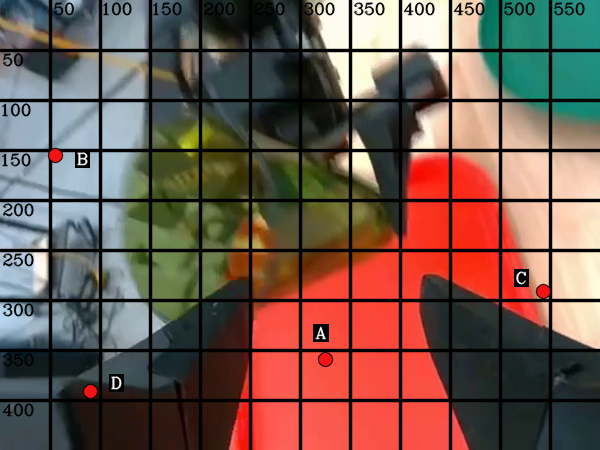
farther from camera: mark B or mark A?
Mark B, I'd say.
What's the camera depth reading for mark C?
Around 34.4 cm.
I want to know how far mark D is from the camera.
Depth: 3.8 cm.
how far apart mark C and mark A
approx 23.1 cm
